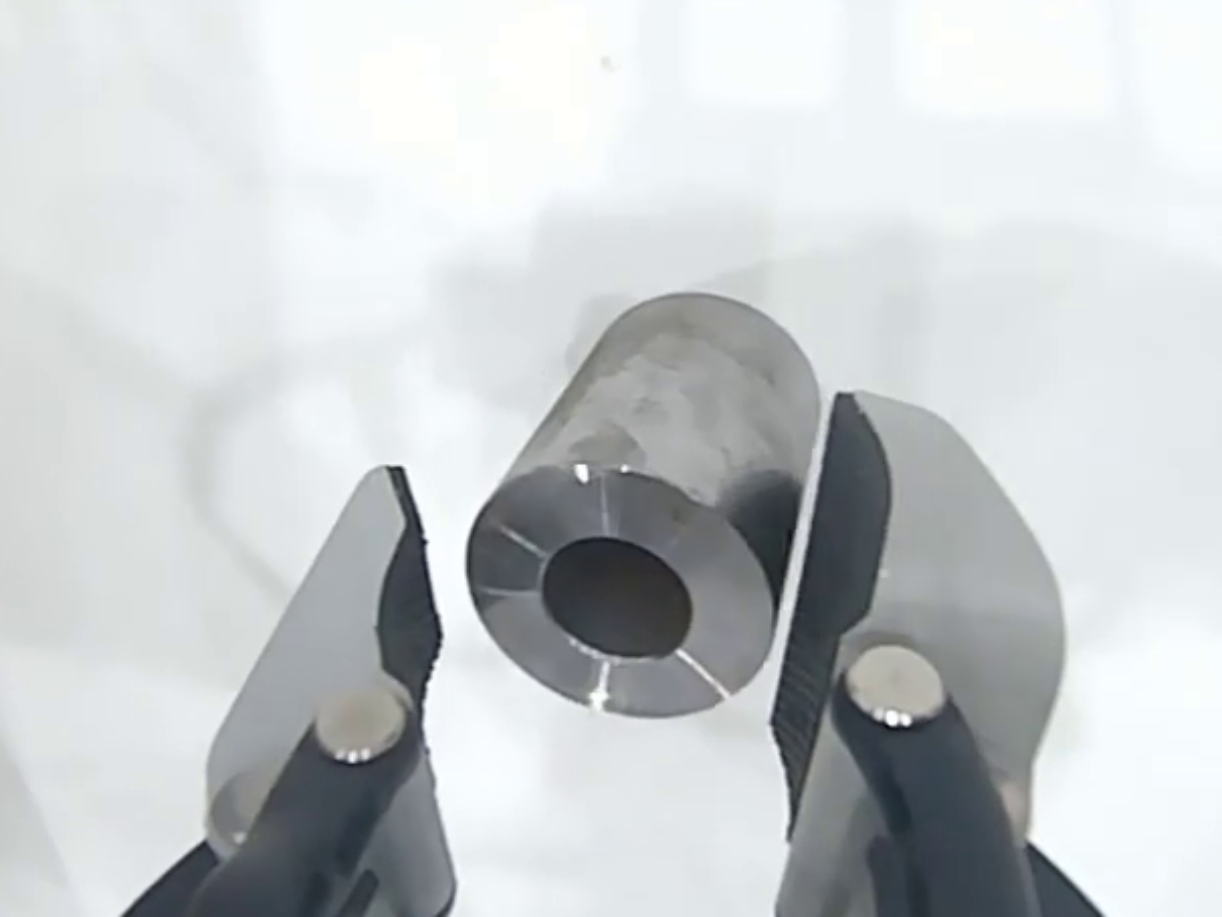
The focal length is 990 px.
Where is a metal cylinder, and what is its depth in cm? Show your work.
Pixel: (633, 546)
Opposite edges: (510, 471), (794, 533)
Size in pixels = √((794 − 510)² + (533 − 471)²) = 291 px
True size ≈ 3.3 cm
Depth = focal length × true size ÷ size in pixels = 990 × 3.3 ÷ 291 = 11.2 cm
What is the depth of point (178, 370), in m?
0.182
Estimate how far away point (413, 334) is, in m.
0.164
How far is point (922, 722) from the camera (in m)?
0.082
